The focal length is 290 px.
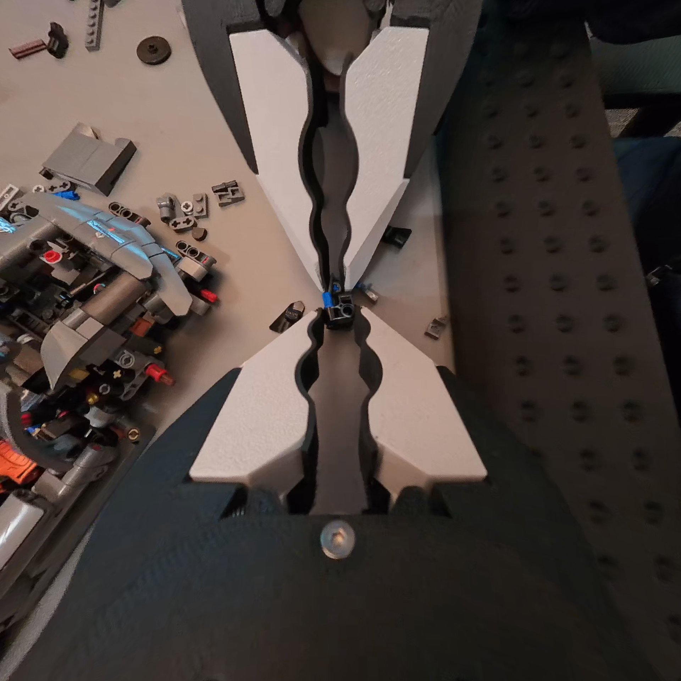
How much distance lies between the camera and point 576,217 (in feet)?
0.509

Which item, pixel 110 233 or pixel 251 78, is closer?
pixel 251 78

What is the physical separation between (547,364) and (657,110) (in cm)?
44.5

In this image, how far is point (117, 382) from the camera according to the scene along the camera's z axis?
13.9 cm

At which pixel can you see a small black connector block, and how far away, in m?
(341, 313), 0.139 m

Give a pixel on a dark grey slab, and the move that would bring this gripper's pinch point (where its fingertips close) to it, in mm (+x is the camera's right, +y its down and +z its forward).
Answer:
[88, 158], offset (-163, -102, 33)

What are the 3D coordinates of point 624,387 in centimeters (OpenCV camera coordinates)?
(13.6, 2.3, 13.7)

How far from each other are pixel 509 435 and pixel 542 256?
0.124m

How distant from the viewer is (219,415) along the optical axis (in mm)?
77

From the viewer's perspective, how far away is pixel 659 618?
0.119 metres

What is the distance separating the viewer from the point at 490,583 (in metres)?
0.044

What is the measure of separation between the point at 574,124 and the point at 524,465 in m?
0.206

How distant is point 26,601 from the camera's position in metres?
0.134

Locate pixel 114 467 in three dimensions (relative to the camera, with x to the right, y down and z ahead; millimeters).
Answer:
(-114, 64, 144)

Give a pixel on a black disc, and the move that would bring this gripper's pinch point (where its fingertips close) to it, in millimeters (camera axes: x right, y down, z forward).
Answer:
(154, 49), offset (-135, -195, 55)

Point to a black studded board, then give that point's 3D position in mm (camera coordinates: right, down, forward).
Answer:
[552,294], at (110, -24, 147)

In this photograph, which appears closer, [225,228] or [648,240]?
[225,228]

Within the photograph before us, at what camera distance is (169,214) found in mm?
177

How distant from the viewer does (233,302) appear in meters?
0.173

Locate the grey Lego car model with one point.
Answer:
(92, 294)

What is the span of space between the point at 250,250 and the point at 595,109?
22.1 centimetres

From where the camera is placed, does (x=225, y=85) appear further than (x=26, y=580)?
No
